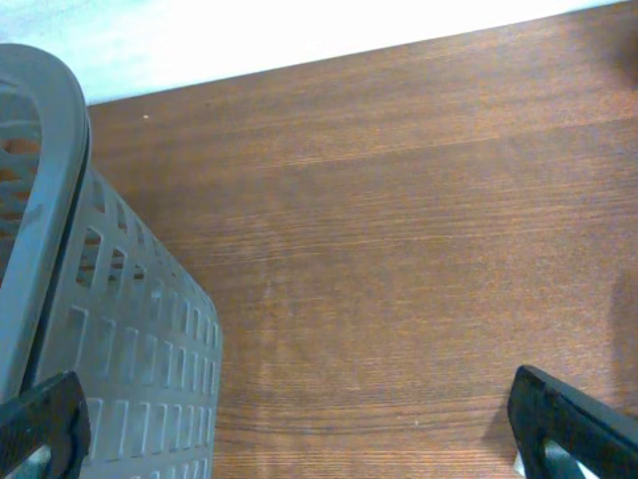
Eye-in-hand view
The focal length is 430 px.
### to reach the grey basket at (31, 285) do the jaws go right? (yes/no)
No.

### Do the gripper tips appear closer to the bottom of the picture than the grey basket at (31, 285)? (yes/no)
Yes.

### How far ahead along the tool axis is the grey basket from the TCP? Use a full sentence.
The forward distance from the fingertips along the gripper's axis to the grey basket is 4.7 centimeters.

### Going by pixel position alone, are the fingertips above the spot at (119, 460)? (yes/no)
Yes.

